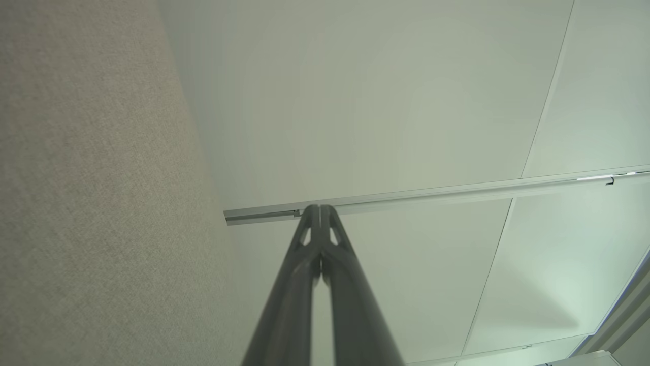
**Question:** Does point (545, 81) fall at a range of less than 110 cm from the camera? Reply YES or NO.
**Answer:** YES

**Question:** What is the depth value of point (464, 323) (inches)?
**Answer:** 47.2 in.

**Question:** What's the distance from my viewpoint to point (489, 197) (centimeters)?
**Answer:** 89.6 cm or so.

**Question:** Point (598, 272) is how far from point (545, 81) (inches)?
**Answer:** That's roughly 44.5 in.

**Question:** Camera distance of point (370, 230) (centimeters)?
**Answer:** Depth: 90.3 cm.

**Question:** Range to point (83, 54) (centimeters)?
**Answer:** 18.2 cm.

